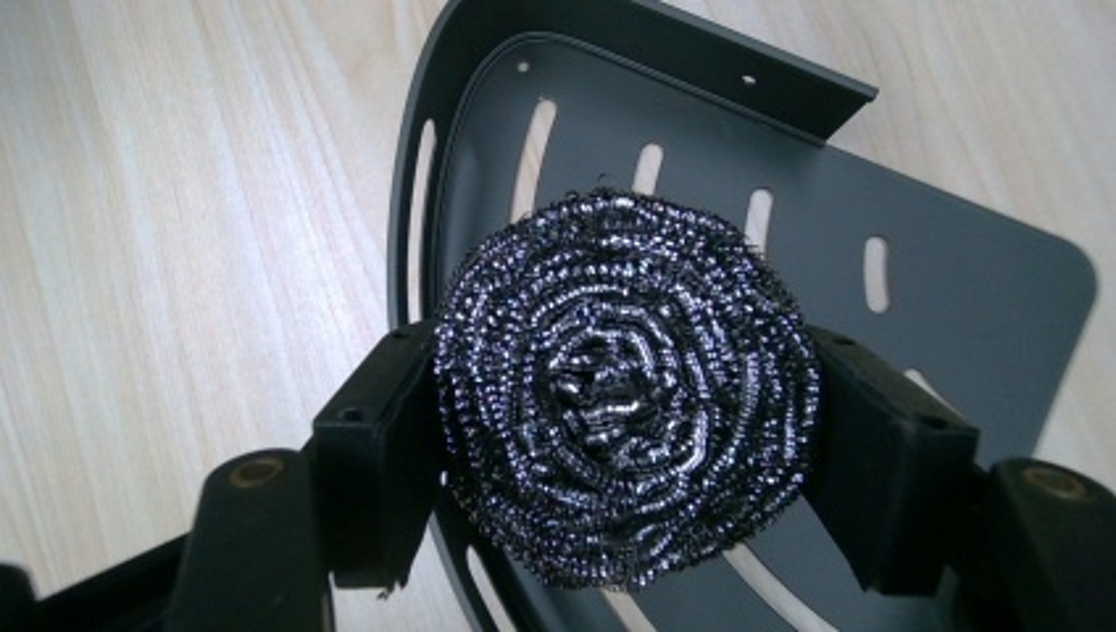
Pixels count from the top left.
Relative to the dark metal corner caddy, tell me if the round steel-wool scourer is right or left in the image.
A. right
B. left
B.
In the image, should the round steel-wool scourer move up or down to reach the dark metal corner caddy?
A. up
B. down
A.
Quick one: is the dark metal corner caddy closer to the lens than the round steel-wool scourer, or farther?
A. farther
B. closer
A.
Would the robot find the round steel-wool scourer too wide for its fingers, which open to 2 centimetres?
A. Yes
B. No
A.
